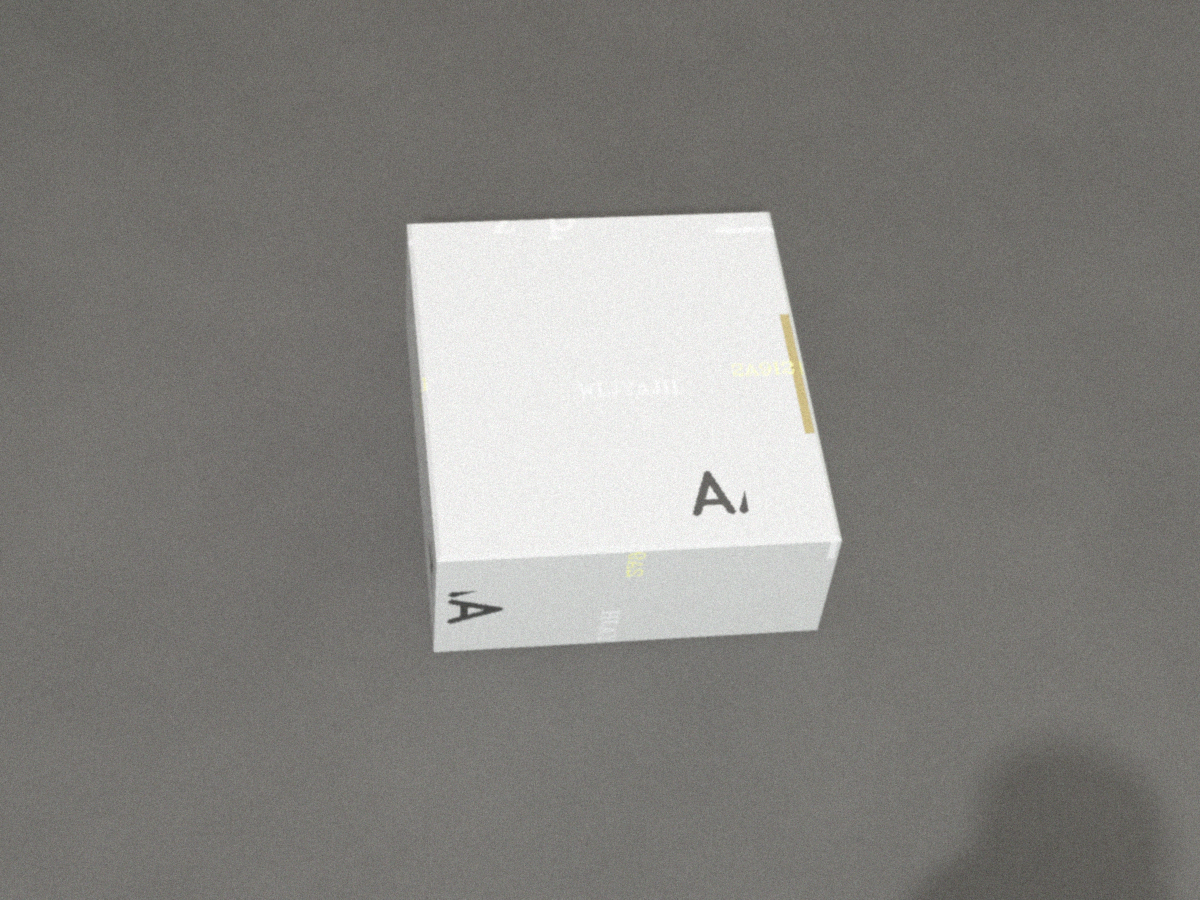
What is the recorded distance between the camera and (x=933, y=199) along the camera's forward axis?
480 millimetres

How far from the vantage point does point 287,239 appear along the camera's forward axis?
0.459 meters

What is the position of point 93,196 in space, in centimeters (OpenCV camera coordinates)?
(-10.4, -5.2, 46.2)

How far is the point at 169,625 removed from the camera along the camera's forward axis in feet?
1.314

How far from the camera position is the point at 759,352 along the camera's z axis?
16.16 inches

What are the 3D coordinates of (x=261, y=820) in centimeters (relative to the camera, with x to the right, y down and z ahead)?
(-5.7, 6.2, 37.8)

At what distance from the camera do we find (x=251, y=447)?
426 millimetres

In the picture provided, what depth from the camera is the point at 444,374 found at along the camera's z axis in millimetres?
402

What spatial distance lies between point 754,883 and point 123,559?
0.128 m

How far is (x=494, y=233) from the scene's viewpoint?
0.424 metres

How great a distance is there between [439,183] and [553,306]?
0.070 m

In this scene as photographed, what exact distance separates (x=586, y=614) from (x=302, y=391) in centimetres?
7.9

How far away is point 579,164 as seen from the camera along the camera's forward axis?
47.8cm

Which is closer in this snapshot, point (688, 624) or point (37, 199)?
point (688, 624)

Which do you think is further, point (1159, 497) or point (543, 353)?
point (1159, 497)

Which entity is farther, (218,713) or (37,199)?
(37,199)

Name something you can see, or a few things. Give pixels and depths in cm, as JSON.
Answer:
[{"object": "box", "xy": [613, 432], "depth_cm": 39.7}]

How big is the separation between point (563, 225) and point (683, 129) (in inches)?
2.79
